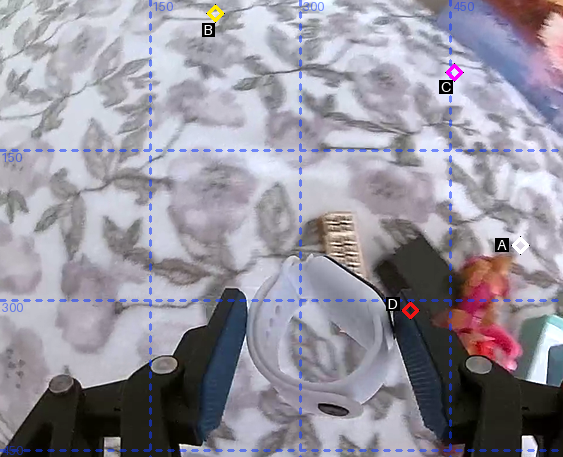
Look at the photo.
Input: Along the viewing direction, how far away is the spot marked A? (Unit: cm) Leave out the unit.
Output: 27.2
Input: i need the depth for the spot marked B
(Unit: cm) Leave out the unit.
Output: 32.0
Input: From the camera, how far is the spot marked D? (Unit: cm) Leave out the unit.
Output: 9.9
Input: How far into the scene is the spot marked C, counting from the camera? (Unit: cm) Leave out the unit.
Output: 34.2
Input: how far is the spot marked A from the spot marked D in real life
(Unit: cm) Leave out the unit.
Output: 24.8
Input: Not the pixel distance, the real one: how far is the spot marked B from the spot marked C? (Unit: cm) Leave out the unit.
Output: 27.2
